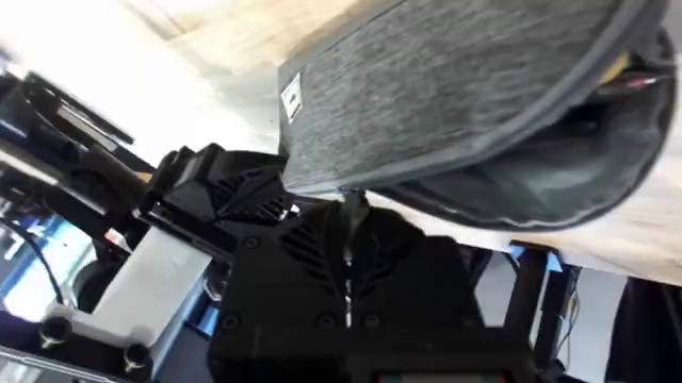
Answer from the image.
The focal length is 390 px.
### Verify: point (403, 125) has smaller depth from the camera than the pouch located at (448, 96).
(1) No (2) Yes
(1) No

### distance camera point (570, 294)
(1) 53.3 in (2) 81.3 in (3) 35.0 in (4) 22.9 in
(1) 53.3 in

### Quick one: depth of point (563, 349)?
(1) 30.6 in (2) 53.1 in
(2) 53.1 in

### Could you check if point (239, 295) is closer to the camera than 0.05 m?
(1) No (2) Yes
(1) No

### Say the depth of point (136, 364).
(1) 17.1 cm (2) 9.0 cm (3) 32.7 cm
(3) 32.7 cm

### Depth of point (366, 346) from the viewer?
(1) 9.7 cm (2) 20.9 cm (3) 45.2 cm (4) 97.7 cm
(1) 9.7 cm

